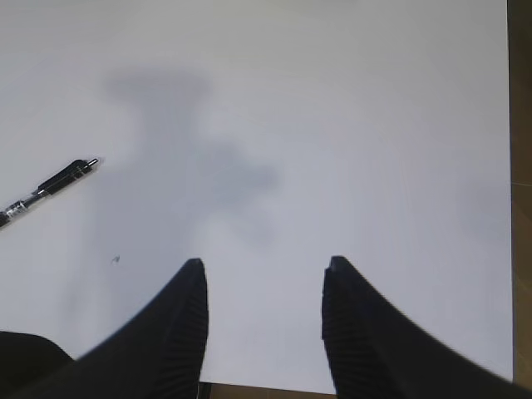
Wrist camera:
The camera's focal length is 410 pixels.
Tell me which way, left or right, the TCP should go for the pen at (80, 168). Answer: Left
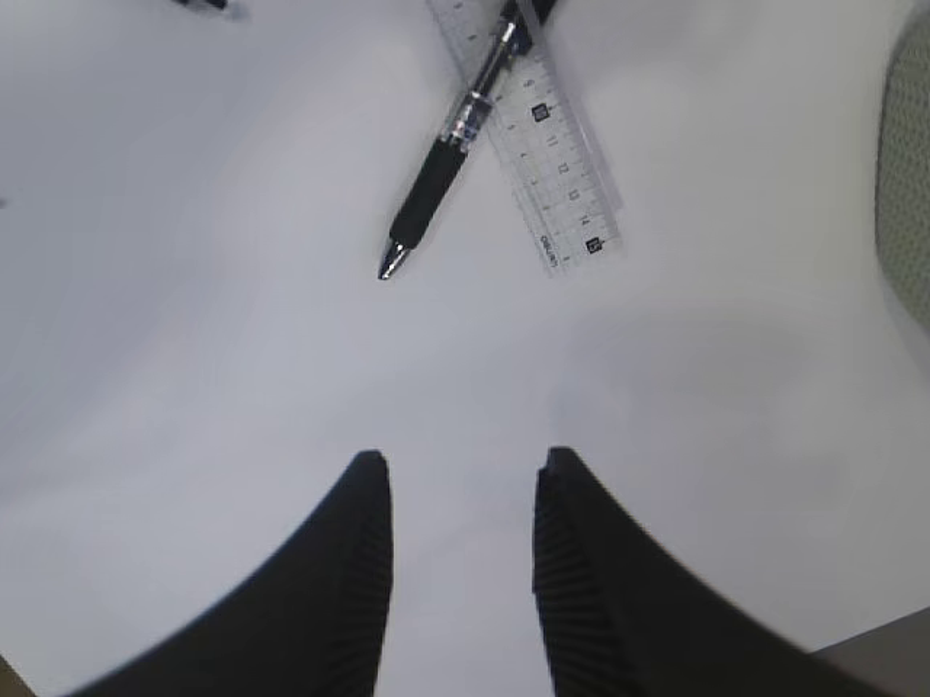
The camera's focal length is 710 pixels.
Tell me which way, left or right, the TCP should go for the ruler at (567, 196). Answer: Right
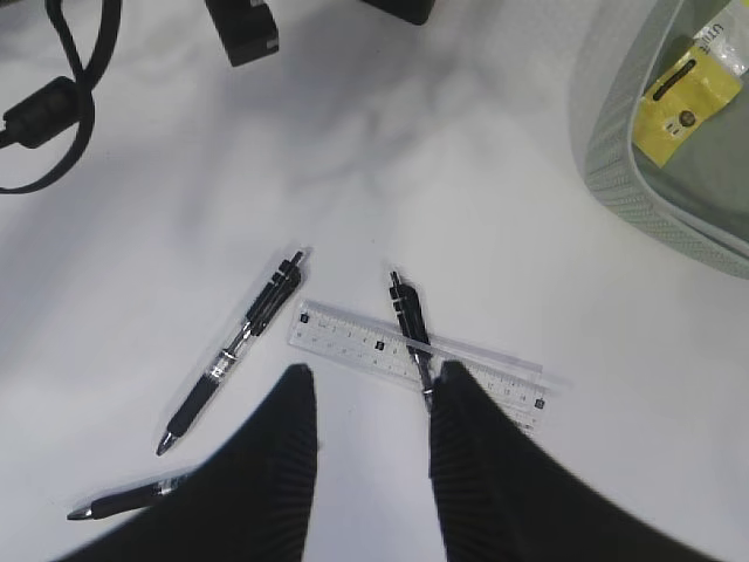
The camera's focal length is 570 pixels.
Tell me which way, left or right, the TCP should go for the pen at (284, 281). Answer: Left
